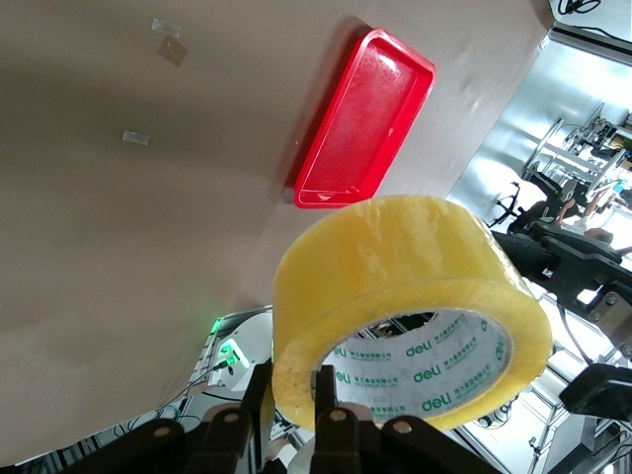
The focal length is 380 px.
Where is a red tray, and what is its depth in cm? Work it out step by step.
Location: (387, 81)
Endpoints: (326, 208), (404, 44)
Size in the image = sqrt((404 - 326)**2 + (208 - 44)**2) = 182 px
True size ~ 34.6 cm
Distance = focal length * true size / size in the image = 380 * 34.6 / 182 = 72.2 cm
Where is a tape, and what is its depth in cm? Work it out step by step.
Location: (385, 259)
Endpoints: (274, 312), (543, 312)
Size in the image = 543 - 274 = 269 px
True size ~ 9.7 cm
Distance = focal length * true size / size in the image = 380 * 9.7 / 269 = 13.7 cm
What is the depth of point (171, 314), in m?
0.72
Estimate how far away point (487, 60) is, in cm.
98.2
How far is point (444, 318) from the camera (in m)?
0.20
